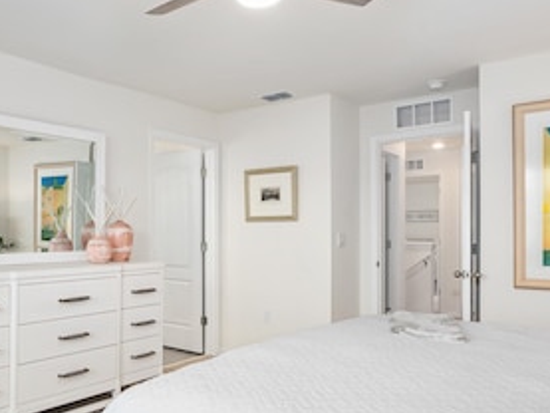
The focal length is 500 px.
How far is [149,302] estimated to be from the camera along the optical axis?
3508 mm

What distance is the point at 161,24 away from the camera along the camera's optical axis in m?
2.85

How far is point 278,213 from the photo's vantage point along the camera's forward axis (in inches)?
185

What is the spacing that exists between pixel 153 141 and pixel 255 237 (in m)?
1.32

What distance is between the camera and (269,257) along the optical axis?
474 cm

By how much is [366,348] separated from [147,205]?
2.65 m

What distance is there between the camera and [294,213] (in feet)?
15.1

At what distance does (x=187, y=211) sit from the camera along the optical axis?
5087 mm

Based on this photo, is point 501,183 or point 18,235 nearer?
point 18,235

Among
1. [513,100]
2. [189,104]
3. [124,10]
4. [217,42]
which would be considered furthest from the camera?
[189,104]

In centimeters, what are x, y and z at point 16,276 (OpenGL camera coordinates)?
(-146, -40, -262)

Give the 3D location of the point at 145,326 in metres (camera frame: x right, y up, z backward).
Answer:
(-0.95, -0.87, -3.47)

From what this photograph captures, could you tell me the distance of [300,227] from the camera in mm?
4593

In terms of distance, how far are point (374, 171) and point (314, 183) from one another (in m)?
0.66

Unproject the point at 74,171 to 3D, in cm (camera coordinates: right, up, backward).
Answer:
(-152, 26, -359)

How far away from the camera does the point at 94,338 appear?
10.1 ft

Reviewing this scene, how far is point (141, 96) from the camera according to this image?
4234mm

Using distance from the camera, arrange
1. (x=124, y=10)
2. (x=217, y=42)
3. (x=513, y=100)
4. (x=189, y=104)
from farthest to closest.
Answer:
1. (x=189, y=104)
2. (x=513, y=100)
3. (x=217, y=42)
4. (x=124, y=10)

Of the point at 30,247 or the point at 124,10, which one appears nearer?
the point at 124,10

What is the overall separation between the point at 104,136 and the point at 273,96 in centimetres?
153

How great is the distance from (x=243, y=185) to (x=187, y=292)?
124cm

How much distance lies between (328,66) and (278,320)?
226 centimetres

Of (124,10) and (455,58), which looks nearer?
(124,10)
